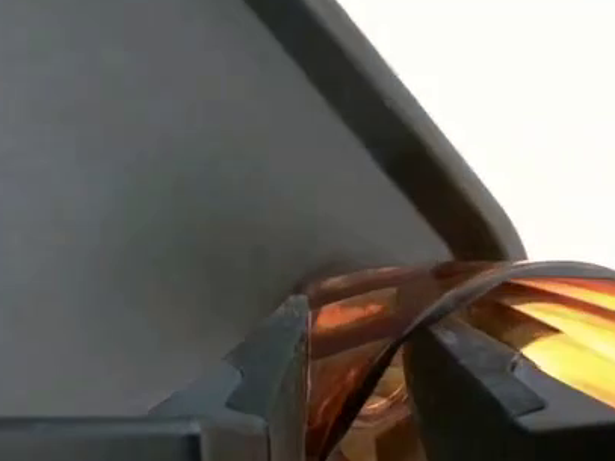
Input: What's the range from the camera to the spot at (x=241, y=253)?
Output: 192 millimetres
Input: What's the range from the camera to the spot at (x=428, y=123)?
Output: 207 millimetres
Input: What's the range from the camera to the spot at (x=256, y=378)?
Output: 67 millimetres
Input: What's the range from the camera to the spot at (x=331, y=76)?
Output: 196 millimetres
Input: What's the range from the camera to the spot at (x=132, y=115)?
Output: 182 millimetres
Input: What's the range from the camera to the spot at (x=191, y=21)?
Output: 187 millimetres
